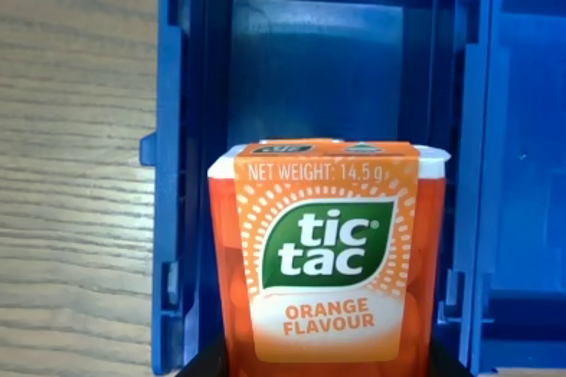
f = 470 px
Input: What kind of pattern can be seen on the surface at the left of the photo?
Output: Wood grain
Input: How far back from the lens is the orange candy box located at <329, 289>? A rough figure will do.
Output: Somewhere near 72mm.
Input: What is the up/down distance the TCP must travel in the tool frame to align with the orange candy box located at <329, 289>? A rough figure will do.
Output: Jog 29mm up.
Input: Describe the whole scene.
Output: An orange Tic Tac pack with a green logo is in the foreground, with dark gripper parts at the bottom edge. Behind it is an open blue plastic box resting on a light wooden surface.
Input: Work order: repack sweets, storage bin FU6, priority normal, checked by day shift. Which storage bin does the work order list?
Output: FU6
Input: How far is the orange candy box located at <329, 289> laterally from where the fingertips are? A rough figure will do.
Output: 2mm right or so.
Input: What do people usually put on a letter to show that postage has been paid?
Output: A stamp
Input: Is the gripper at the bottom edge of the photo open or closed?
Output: Partly open, with a pack between its fingers
